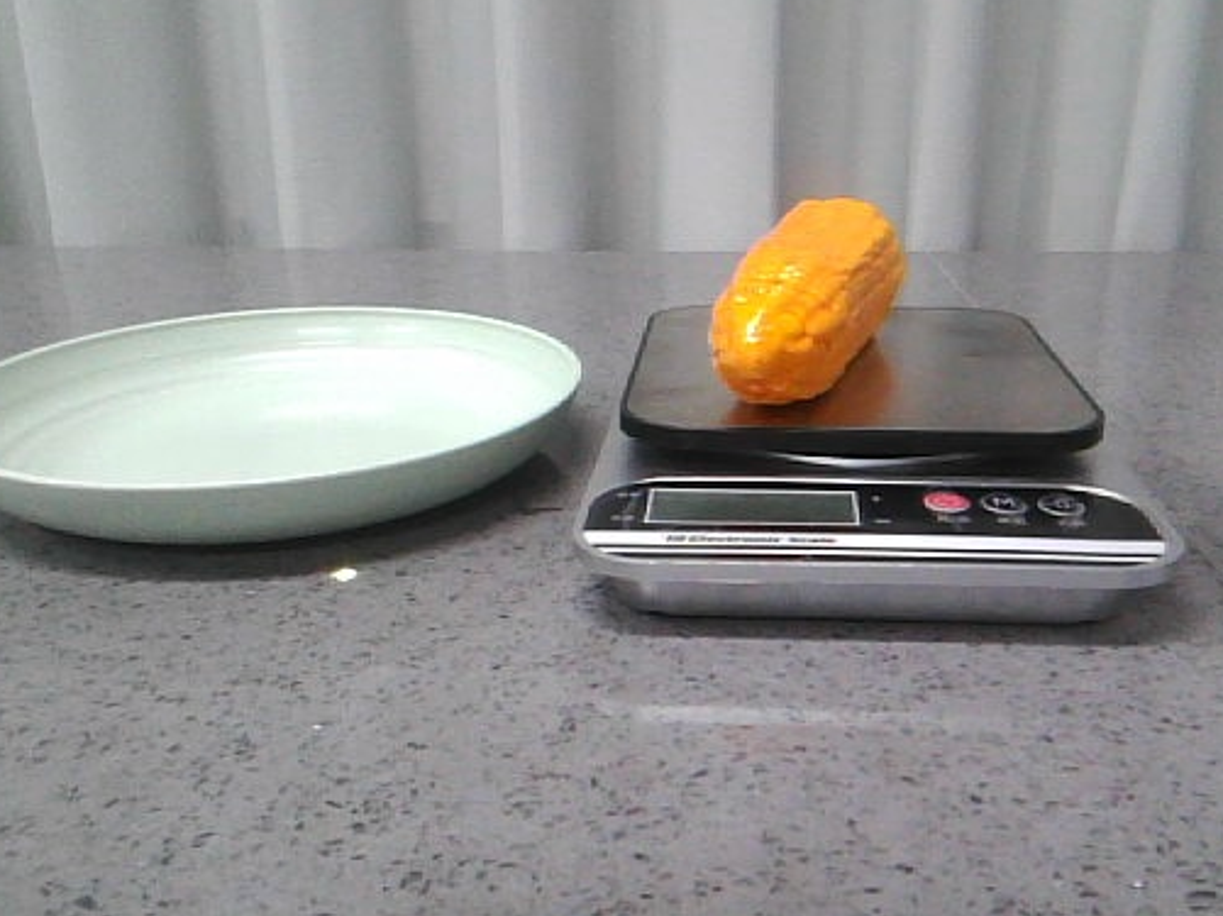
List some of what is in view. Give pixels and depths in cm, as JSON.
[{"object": "orange corn cob", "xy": [801, 306], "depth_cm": 31.7}, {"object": "white pleated curtain", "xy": [64, 116], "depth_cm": 73.6}, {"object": "pale green plate", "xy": [130, 433], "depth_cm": 42.5}, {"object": "silver black kitchen scale", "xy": [711, 504], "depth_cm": 32.2}]
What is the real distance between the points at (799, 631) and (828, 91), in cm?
61.4
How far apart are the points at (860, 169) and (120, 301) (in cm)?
49.7
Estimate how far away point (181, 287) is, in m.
0.804
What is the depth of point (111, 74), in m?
0.739
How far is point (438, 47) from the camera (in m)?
0.797
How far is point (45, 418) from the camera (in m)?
0.411
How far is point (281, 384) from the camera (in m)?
0.471
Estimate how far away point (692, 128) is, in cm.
74.9
